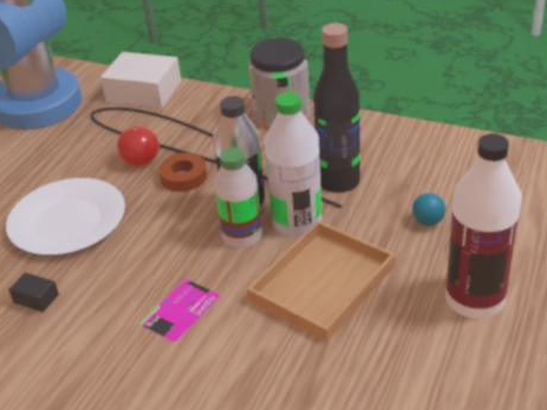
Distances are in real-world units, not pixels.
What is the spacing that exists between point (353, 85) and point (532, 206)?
283 mm

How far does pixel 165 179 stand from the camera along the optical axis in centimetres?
113.6

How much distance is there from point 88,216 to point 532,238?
578mm

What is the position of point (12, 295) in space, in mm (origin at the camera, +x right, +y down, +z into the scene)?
(-311, 108, 986)

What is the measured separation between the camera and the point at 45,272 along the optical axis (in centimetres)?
103.6

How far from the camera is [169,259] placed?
1.038 m

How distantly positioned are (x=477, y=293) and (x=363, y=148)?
1.159ft

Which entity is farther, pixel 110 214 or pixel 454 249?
pixel 110 214

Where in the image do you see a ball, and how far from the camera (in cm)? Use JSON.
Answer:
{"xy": [429, 209], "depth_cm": 102.3}

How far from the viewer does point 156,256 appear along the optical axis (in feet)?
3.422

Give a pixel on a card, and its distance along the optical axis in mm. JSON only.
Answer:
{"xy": [180, 310], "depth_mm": 968}

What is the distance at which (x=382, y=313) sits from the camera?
942 millimetres

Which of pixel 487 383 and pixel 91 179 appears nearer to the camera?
pixel 487 383

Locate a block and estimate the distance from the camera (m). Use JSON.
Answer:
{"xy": [33, 292], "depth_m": 0.973}

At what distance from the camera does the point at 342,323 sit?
36.61 inches

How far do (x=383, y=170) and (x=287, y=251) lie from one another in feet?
0.733

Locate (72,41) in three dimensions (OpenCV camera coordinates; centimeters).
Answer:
(-68.9, -55.9, 282.6)

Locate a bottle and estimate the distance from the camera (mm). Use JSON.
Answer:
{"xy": [337, 115], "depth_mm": 1035}

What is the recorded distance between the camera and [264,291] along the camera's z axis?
97.9cm

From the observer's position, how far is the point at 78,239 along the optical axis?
42.13 inches
